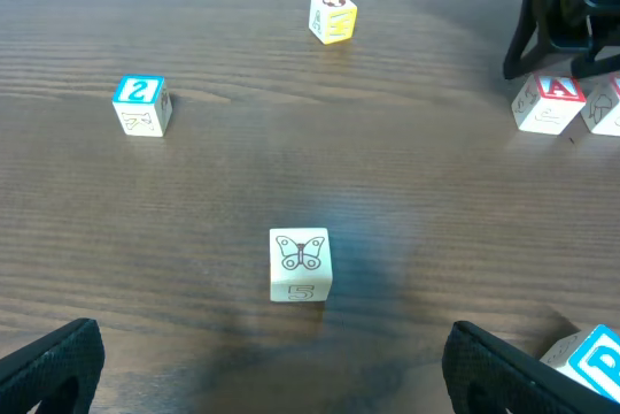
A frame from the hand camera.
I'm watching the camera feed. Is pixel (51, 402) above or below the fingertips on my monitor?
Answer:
below
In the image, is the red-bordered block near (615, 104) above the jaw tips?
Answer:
yes
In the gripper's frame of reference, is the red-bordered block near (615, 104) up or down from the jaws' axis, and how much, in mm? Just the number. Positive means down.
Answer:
-24
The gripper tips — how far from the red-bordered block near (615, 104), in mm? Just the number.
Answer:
305
